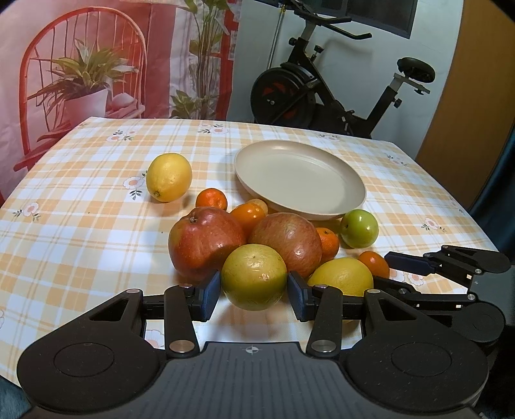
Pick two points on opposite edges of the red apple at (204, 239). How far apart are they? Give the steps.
Real size ≈ 6.3 cm
Edges: (175, 269), (230, 214)
Size in pixels = √((230 - 175)² + (269 - 214)²) = 78 px
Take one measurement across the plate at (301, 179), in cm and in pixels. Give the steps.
Real size ≈ 19.2 cm
Edges: (234, 161), (365, 198)
Size in pixels = √((365 - 234)² + (198 - 161)²) = 136 px
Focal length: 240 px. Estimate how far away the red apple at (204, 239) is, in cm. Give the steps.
Distance from the camera = focal length × real size / size in pixels = 240 × 6.3 / 78 = 19.4 cm
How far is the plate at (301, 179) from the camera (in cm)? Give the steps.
Distance from the camera = focal length × real size / size in pixels = 240 × 19.2 / 136 = 33.9 cm
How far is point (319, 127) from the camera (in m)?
1.330
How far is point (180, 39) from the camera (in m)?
0.637
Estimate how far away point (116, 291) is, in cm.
18.7
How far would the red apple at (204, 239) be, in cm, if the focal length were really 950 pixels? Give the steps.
Distance from the camera = focal length × real size / size in pixels = 950 × 6.3 / 78 = 76.7 cm
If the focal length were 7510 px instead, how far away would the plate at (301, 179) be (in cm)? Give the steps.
Distance from the camera = focal length × real size / size in pixels = 7510 × 19.2 / 136 = 1060.2 cm
